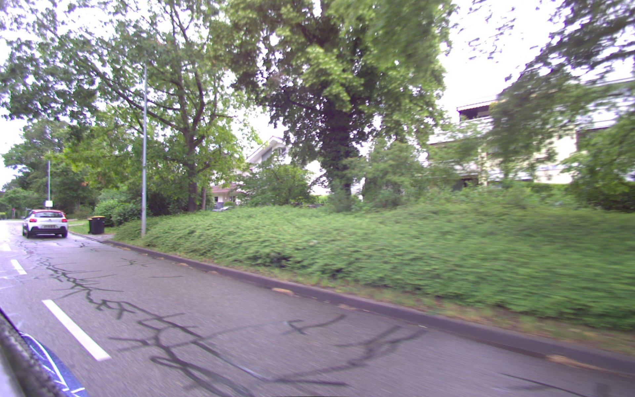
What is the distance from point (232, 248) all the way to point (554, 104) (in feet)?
27.0

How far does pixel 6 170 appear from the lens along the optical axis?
52.4 meters

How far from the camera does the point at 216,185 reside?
19.8 metres

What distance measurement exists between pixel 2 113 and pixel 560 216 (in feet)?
61.9

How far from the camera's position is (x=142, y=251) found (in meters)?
12.0

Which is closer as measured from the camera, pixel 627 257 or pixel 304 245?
pixel 627 257

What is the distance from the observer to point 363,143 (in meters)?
16.5

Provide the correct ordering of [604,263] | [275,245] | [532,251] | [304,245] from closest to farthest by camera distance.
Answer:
[604,263] < [532,251] < [304,245] < [275,245]

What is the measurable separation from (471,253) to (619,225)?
368 centimetres

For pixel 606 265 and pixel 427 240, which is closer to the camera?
pixel 606 265

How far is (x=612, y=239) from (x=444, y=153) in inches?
334

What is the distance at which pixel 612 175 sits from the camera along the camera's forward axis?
400 inches

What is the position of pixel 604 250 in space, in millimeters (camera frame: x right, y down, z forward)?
(4376, 780, 4941)

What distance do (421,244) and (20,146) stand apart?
7099 centimetres

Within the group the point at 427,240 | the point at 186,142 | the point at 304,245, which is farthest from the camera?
the point at 186,142

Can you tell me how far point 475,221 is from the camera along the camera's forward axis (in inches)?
319

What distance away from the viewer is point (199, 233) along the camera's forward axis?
10.1 meters

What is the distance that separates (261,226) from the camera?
9.30m

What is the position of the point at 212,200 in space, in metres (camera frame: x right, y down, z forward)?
(-8.69, 0.27, 28.54)

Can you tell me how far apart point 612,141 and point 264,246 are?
32.2ft

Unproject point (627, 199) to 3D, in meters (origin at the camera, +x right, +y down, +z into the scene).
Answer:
(13.25, 0.10, 13.89)

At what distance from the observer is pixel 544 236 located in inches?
236

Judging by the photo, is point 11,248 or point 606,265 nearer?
point 606,265
